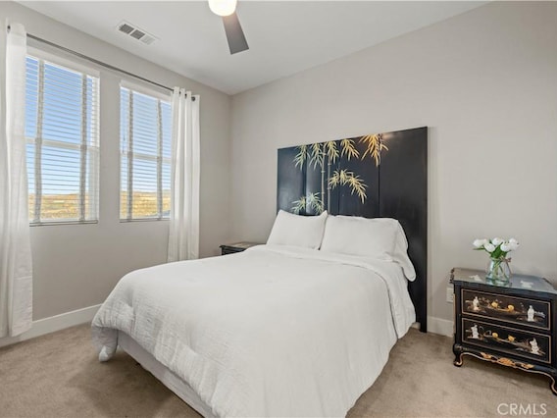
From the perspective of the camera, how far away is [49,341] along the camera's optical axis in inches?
89.8

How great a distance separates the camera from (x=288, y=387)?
3.61ft

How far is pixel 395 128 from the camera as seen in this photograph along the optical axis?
2859 millimetres

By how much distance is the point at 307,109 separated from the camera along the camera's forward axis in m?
3.50

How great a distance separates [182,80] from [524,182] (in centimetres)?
371

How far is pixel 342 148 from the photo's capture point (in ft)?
10.3

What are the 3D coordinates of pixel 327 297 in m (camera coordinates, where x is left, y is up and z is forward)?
(-0.26, -0.48, 1.54)

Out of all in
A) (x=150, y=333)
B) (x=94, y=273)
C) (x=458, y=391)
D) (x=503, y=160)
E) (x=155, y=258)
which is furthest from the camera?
(x=155, y=258)

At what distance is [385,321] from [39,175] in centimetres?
306

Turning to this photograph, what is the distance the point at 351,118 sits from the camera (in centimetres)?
315

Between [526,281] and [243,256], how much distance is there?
212 centimetres

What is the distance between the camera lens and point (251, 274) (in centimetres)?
191

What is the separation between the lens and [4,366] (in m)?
1.90

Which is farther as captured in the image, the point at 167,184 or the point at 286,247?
the point at 167,184

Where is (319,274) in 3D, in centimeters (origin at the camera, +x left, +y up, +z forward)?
(-27, -43, 189)

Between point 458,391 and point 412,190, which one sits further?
point 412,190

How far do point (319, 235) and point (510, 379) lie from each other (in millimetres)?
1709

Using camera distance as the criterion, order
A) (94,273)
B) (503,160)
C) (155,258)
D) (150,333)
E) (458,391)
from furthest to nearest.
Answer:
(155,258), (94,273), (503,160), (458,391), (150,333)

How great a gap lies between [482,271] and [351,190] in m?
1.31

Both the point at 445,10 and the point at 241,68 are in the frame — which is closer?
the point at 445,10

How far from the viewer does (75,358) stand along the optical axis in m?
2.02

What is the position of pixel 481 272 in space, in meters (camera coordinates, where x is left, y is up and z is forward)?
(-1.63, -0.51, 2.36)

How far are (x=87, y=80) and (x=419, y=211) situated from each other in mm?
3468
